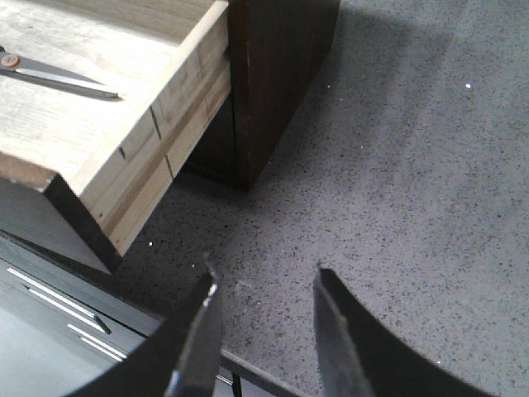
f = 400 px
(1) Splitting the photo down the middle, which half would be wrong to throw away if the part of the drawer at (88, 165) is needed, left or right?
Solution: Left.
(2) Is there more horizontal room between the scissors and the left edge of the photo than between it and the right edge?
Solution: No.
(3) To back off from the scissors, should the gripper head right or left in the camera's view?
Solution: Right.
